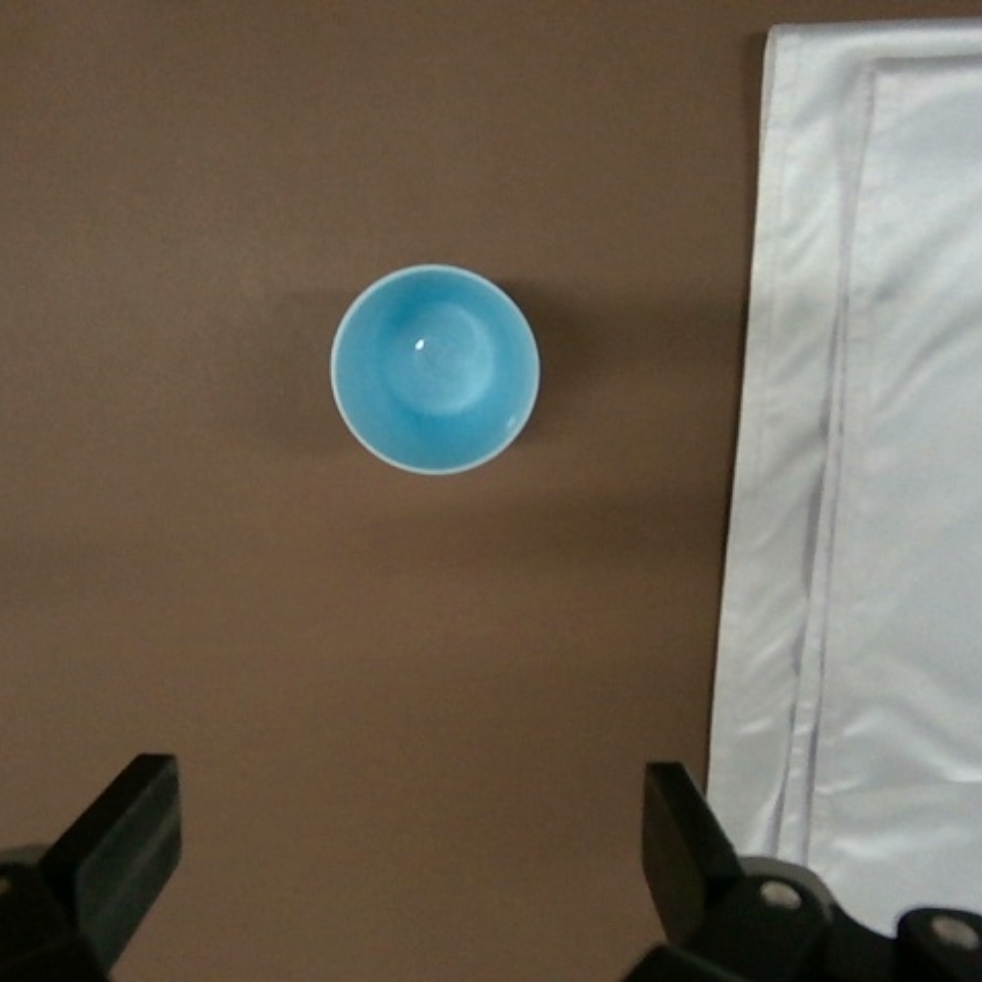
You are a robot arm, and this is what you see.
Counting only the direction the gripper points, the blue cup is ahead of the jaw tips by 212 millimetres.
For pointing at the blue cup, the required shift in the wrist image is up.
